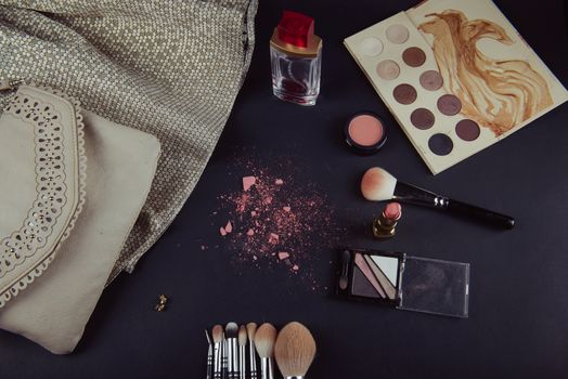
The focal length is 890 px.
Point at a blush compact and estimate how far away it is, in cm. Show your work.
Position in the image: (365, 133)
Opposite edges: (352, 116), (378, 149)
Apparent size = sqrt((378 - 352)^2 + (149 - 116)^2) = 42 px
Real size ≈ 4.4 cm
Distance from the camera = focal length * real size / apparent size = 890 * 4.4 / 42 = 93.2 cm
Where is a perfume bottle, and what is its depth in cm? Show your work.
Position in the image: (296, 60)
Opposite edges: (293, 12), (298, 103)
Apparent size = sqrt((298 - 293)^2 + (103 - 12)^2) = 91 px
Real size ≈ 9.3 cm
Distance from the camera = focal length * real size / apparent size = 890 * 9.3 / 91 = 91.0 cm
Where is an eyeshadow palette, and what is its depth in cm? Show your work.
Position in the image: (404, 282)
Opposite edges: (338, 270), (468, 292)
Apparent size = sqrt((468 - 338)^2 + (292 - 270)^2) = 132 px
Real size ≈ 13.3 cm
Distance from the camera = focal length * real size / apparent size = 890 * 13.3 / 132 = 89.7 cm
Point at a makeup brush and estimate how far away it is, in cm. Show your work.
Position in the image: (424, 197)
Opposite edges: (362, 180), (514, 224)
Apparent size = sqrt((514 - 362)^2 + (224 - 180)^2) = 158 px
Real size ≈ 16.1 cm
Distance from the camera = focal length * real size / apparent size = 890 * 16.1 / 158 = 90.7 cm
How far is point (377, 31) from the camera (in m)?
0.964
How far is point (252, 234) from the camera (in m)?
0.925
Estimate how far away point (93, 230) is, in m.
0.839
